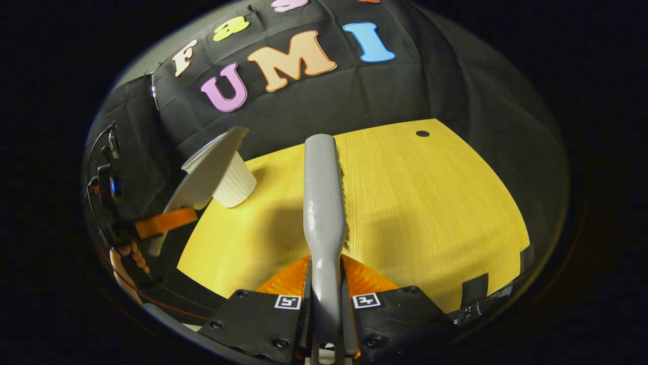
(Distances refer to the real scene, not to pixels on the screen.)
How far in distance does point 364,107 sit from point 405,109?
198mm

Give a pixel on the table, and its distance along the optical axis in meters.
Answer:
(415, 213), 0.265 meters

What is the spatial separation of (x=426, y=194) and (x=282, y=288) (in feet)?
1.03

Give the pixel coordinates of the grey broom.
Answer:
(324, 203)

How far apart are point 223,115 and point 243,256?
28.90 inches

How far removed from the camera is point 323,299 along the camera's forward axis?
82 mm

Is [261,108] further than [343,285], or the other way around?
[261,108]

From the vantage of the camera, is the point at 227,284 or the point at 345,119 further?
the point at 345,119

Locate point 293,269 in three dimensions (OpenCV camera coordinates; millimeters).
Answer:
(-24, 73, 109)

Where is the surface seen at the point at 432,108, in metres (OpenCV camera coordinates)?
(0.523, -0.433, 0.579)

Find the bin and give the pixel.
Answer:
[234,183]

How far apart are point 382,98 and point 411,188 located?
20.67 inches

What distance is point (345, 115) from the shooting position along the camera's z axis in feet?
2.12

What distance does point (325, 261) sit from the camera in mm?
100

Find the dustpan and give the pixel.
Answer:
(210, 170)

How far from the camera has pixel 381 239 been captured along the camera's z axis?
252 mm

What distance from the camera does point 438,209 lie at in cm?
25.3

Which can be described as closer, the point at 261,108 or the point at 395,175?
the point at 395,175

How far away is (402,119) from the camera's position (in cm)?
64.4

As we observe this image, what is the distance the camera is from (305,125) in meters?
0.68

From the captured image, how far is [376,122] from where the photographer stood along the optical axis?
0.67 meters
